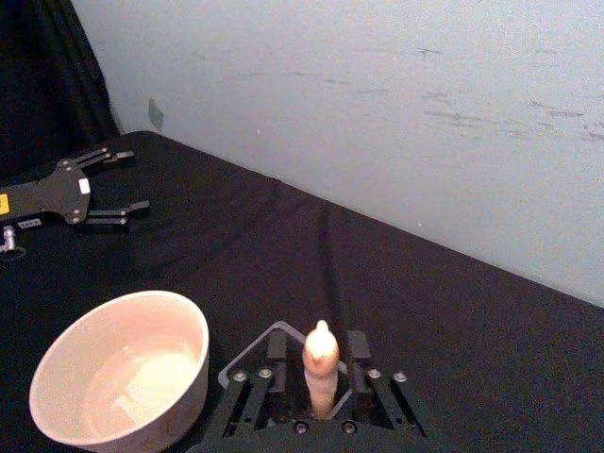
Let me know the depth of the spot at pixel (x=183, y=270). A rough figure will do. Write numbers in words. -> eighteen inches
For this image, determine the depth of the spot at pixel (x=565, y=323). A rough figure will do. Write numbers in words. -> fourteen inches
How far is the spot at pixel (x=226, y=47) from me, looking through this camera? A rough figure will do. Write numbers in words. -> twenty-one inches
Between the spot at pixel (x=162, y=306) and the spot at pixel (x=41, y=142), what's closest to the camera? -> the spot at pixel (x=162, y=306)
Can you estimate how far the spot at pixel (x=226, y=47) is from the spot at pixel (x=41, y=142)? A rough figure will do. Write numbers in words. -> twenty-four inches
